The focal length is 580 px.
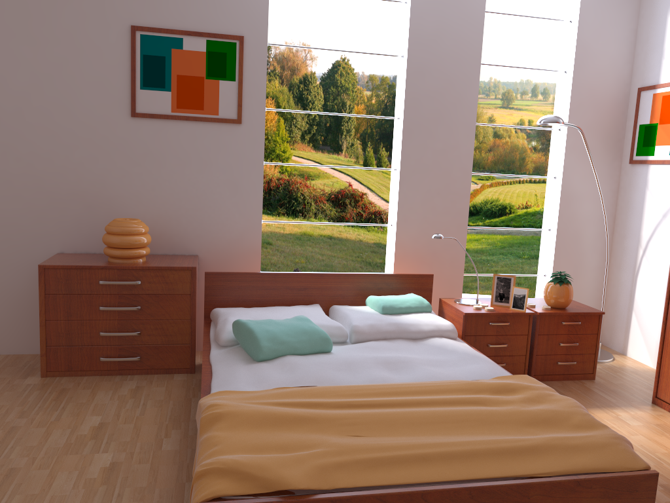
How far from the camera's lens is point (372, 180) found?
19.4ft

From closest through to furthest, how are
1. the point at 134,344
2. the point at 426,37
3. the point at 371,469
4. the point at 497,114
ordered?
1. the point at 371,469
2. the point at 134,344
3. the point at 426,37
4. the point at 497,114

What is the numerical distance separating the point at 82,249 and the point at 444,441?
2535 millimetres

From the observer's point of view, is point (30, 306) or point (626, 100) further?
point (626, 100)

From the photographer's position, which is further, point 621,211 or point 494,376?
point 621,211

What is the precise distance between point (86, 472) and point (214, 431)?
68 cm

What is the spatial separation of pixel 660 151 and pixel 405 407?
9.05 ft

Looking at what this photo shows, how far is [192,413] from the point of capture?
2.79 m

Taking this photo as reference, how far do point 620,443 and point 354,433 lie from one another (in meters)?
0.90

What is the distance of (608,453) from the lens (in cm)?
190

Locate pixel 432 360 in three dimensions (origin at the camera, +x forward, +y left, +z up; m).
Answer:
(2.81, -0.47, -0.53)

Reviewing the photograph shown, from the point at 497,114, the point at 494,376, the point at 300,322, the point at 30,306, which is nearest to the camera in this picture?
the point at 494,376

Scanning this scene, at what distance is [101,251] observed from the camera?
350cm

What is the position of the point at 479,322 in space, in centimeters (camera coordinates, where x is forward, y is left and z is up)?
(333, -83, -41)

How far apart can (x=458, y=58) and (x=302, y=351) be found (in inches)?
88.1

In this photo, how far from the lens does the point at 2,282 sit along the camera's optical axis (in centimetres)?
341

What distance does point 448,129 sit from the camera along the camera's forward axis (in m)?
3.84

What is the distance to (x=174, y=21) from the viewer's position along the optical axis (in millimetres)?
3396

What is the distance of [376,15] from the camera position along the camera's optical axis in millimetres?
5673

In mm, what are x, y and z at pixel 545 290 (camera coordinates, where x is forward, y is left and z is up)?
(3530, -1280, -237)

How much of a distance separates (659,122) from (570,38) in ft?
2.70

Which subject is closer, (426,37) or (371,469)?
(371,469)

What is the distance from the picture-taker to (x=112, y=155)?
3.44 meters
